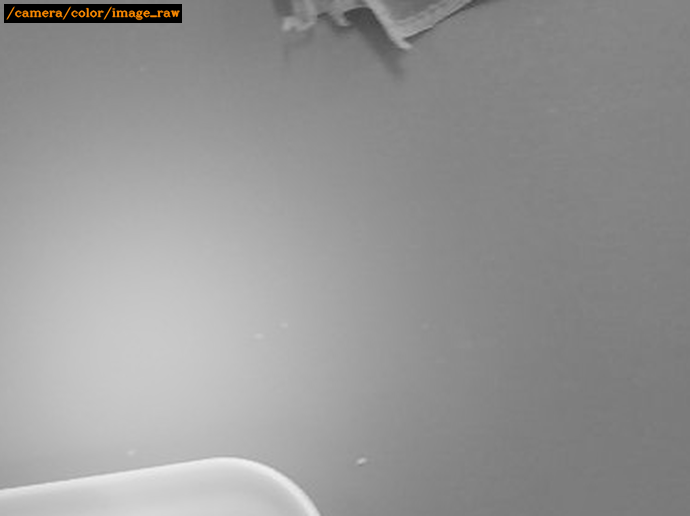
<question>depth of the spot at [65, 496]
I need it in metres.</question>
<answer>Roughly 0.28 m.</answer>
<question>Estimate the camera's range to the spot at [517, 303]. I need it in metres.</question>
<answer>Roughly 0.28 m.</answer>
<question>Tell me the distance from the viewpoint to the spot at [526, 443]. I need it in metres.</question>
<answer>Roughly 0.27 m.</answer>
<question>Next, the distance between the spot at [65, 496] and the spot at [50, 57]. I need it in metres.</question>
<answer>Roughly 0.15 m.</answer>
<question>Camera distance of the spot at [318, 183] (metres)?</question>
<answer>Roughly 0.29 m.</answer>
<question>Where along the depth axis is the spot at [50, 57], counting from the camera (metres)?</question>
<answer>Roughly 0.31 m.</answer>
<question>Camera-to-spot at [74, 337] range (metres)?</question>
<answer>Roughly 0.29 m.</answer>
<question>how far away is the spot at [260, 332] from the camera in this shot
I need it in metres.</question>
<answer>Roughly 0.29 m.</answer>
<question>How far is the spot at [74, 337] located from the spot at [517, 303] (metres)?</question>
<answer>Roughly 0.15 m.</answer>
